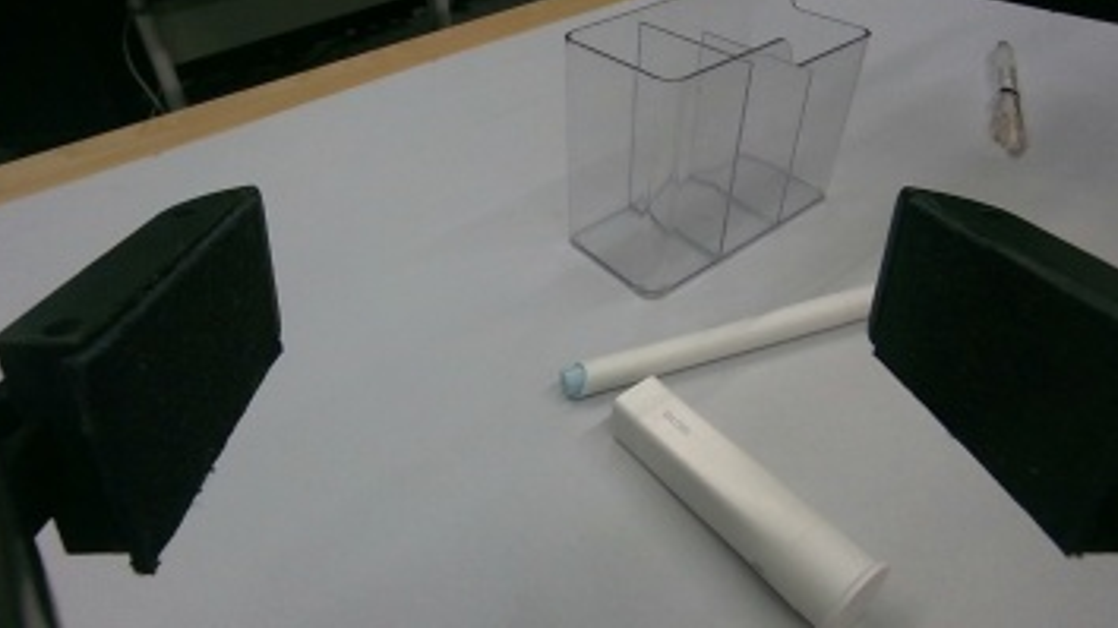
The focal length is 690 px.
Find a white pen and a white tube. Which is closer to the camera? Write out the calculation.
White pen: pixel (620, 367), depth ≈ 25.7 cm
White tube: pixel (797, 550), depth ≈ 18.6 cm
Compare the depths: 18.6 < 25.7
Closer to the camera: white tube
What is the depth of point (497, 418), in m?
0.25
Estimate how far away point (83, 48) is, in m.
1.59
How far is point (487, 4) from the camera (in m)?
2.47
